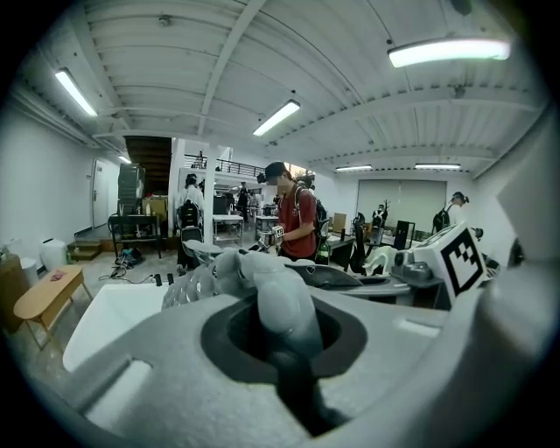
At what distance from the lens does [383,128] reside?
1882 mm

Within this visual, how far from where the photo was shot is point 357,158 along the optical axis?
138.00 inches

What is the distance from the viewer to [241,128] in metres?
2.524

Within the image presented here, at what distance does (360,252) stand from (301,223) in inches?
49.05

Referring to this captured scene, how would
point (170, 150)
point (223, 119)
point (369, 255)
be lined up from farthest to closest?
1. point (170, 150)
2. point (223, 119)
3. point (369, 255)

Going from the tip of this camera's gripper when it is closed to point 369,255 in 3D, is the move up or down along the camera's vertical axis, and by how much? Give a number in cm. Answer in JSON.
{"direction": "down", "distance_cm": 38.1}

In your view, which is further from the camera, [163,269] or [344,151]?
[344,151]

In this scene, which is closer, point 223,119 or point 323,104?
point 323,104

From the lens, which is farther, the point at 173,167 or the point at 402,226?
the point at 402,226

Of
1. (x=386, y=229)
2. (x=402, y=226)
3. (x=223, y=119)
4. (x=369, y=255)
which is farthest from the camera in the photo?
(x=386, y=229)

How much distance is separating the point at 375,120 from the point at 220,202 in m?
3.918

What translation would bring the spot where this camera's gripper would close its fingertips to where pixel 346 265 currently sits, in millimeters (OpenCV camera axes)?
(1072, 645, 1931)

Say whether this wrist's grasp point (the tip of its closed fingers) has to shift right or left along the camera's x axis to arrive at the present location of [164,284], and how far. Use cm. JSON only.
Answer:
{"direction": "left", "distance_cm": 86.1}

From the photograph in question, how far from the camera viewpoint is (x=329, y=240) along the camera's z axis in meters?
1.737

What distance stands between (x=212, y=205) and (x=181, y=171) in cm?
200.1

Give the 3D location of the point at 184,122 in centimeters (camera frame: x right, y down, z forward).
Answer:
(-207.4, -215.9, 202.5)

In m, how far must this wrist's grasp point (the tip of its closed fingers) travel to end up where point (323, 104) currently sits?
2.621

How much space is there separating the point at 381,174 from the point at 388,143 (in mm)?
2535

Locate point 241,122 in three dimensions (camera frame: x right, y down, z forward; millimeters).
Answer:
(-849, -2123, 2315)

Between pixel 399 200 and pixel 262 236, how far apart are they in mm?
5895

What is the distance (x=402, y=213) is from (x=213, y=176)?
259.49 inches

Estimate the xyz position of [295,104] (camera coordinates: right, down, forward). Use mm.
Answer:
(181, -1588, 1399)

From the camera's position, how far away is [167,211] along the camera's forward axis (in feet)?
7.995

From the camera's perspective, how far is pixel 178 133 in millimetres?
2122

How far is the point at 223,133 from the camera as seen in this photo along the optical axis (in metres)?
2.681

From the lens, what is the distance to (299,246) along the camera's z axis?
1068mm

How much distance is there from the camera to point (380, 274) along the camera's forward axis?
1457 mm
